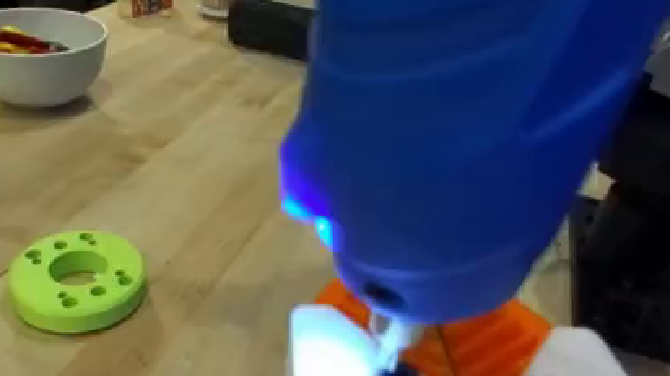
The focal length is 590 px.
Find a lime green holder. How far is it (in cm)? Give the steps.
Pixel: (70, 308)
Opposite edges: (10, 282), (145, 282)
Span in pixels = 145 - 10 = 135 px
Real span ~ 8.5 cm
Depth = focal length * real span / span in pixels = 590 * 8.5 / 135 = 37.1 cm
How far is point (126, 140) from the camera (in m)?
0.589
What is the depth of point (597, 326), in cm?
41.9
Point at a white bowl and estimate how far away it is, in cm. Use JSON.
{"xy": [31, 78], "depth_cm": 57.0}
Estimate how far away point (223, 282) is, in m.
0.429
